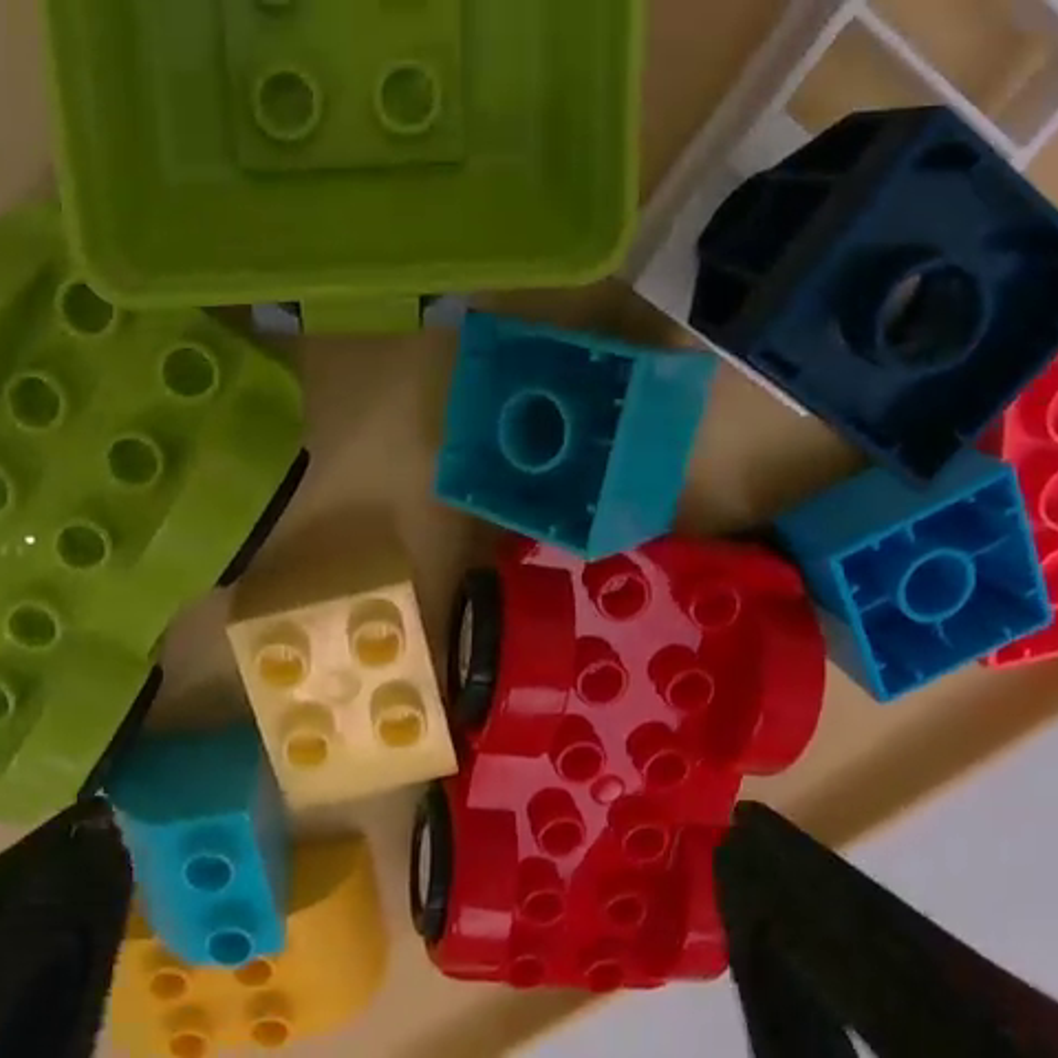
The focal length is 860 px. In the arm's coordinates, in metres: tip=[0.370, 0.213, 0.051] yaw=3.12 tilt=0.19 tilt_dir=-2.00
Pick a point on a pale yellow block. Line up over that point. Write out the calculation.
Pale yellow block: at (347, 737)
Spot straight below the gripper: (393, 654)
Error right in the image: about -0.009 m
Error up in the image: about -0.016 m
Image right, in the arm's axes = (cos(yaw), sin(yaw)) = (cos(3.12), sin(3.12)) = (-1.000, 0.022)
Image up, in the arm's axes = (-sin(yaw), cos(yaw)) = (-0.022, -1.000)
Move = error right * image right + error up * image up = -0.009 * (-1.000, 0.022) + (-0.016) * (-0.022, -1.000) = (0.009, 0.016) m
Target = tip + move = (0.370, 0.213) + (0.009, 0.016) = (0.379, 0.229) m
Length of the move = sqrt(0.009^2 + 0.016^2) = 0.018 m
Lined up already (within 0.02 m)? 0.018 < 0.02, so yes
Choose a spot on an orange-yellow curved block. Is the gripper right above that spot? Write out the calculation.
Orange-yellow curved block: at (316, 937)
Spot straight below the gripper: (393, 654)
Error right in the image: about -0.017 m
Error up in the image: about -0.065 m
Image right, in the arm's axes = (cos(yaw), sin(yaw)) = (cos(3.12), sin(3.12)) = (-1.000, 0.022)
Image up, in the arm's axes = (-sin(yaw), cos(yaw)) = (-0.022, -1.000)
Move = error right * image right + error up * image up = -0.017 * (-1.000, 0.022) + (-0.065) * (-0.022, -1.000) = (0.018, 0.065) m
Target = tip + move = (0.370, 0.213) + (0.018, 0.065) = (0.388, 0.278) m
Length of the move = sqrt(0.018^2 + 0.065^2) = 0.067 m
Lined up (within 0.02 m)? 0.067 >= 0.02, so no
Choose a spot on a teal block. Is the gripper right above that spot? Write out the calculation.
Teal block: at (203, 858)
Spot straight below the gripper: (393, 654)
Error right in the image: about -0.034 m
Error up in the image: about -0.035 m
Image right, in the arm's axes = (cos(yaw), sin(yaw)) = (cos(3.12), sin(3.12)) = (-1.000, 0.022)
Image up, in the arm's axes = (-sin(yaw), cos(yaw)) = (-0.022, -1.000)
Move = error right * image right + error up * image up = -0.034 * (-1.000, 0.022) + (-0.035) * (-0.022, -1.000) = (0.035, 0.034) m
Target = tip + move = (0.370, 0.213) + (0.035, 0.034) = (0.405, 0.247) m
Length of the move = sqrt(0.035^2 + 0.034^2) = 0.049 m
Lined up (within 0.02 m)? 0.049 >= 0.02, so no
